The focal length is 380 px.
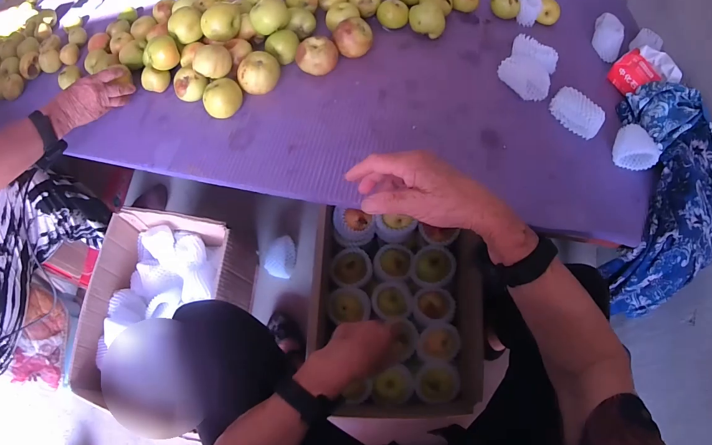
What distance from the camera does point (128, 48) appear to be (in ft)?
1.92

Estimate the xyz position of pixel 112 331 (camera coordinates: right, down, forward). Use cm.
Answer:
(-45.8, 22.8, 61.1)

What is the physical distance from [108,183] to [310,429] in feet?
2.89

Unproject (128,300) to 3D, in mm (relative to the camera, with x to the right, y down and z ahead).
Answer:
(-480, 182, 706)

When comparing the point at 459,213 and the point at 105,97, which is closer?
the point at 459,213

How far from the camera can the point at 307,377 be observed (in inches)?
15.19

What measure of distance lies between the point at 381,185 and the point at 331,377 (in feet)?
0.70

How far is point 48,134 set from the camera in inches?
17.78

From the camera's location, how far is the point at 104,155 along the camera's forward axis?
1.767 feet

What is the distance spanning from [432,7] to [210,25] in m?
0.39

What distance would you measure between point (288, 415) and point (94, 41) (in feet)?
2.65

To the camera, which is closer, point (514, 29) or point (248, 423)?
point (248, 423)

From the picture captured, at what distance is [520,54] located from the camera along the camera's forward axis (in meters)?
0.55

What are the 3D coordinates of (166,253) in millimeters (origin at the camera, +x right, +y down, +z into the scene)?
(-393, 74, 734)

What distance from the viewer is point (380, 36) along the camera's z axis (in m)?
0.63

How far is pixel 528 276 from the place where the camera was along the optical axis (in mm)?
333

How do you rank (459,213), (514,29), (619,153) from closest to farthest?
1. (459,213)
2. (619,153)
3. (514,29)

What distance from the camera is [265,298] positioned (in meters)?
0.88

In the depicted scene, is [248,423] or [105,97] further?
[105,97]

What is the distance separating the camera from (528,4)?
0.62m

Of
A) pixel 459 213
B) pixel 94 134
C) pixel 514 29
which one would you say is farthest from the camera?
pixel 514 29

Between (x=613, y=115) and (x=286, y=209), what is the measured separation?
781mm

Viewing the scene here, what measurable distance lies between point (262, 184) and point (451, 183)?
0.924 feet
